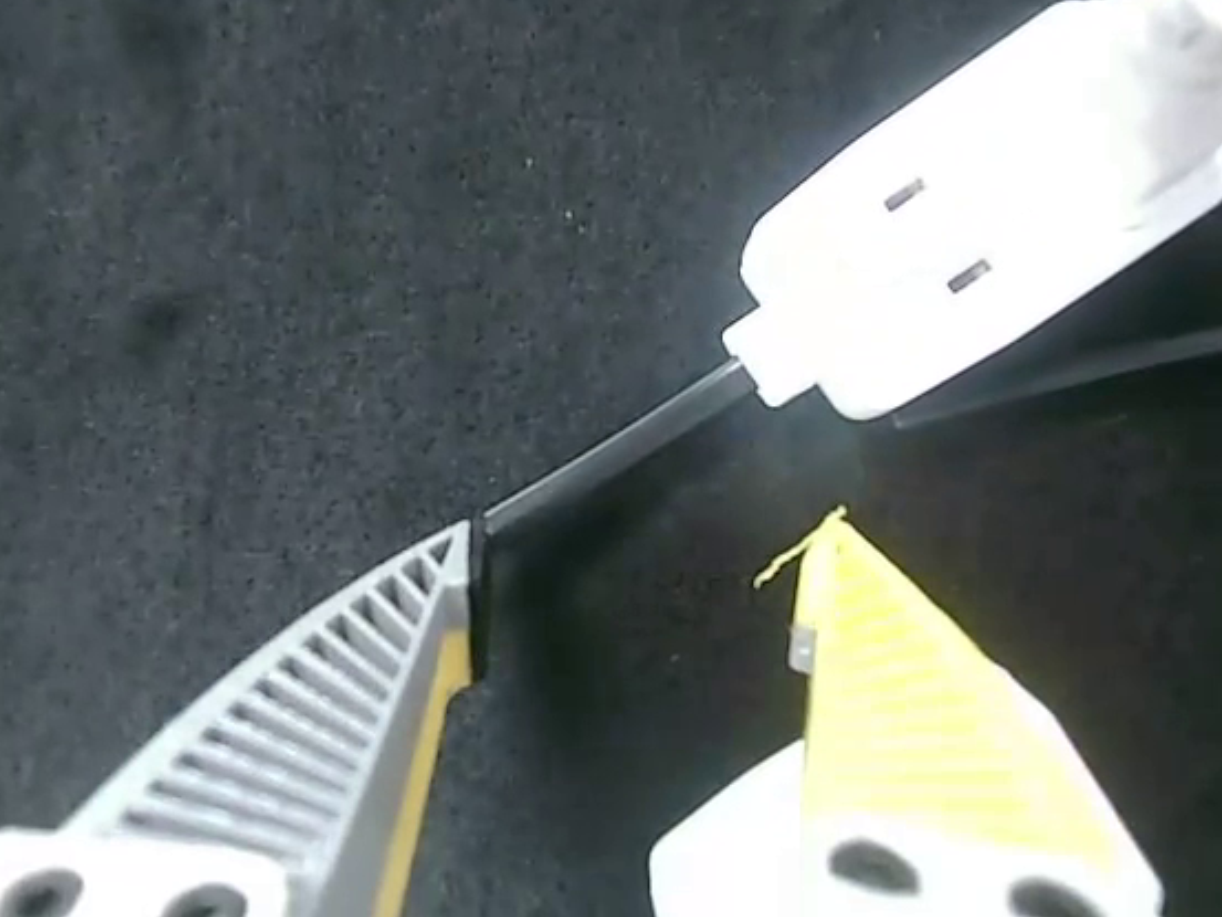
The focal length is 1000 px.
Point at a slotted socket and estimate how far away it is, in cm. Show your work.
Position in the image: (951, 233)
Edges: (946, 76), (1090, 290)
Size in the image = √((1090 − 946)² + (290 − 76)²) = 258 px
Actual size ≈ 3.0 cm
Depth = focal length × actual size / size in the image = 1000 × 3.0 / 258 = 11.6 cm
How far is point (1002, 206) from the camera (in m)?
0.115
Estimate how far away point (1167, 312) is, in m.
0.132
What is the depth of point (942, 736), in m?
0.090
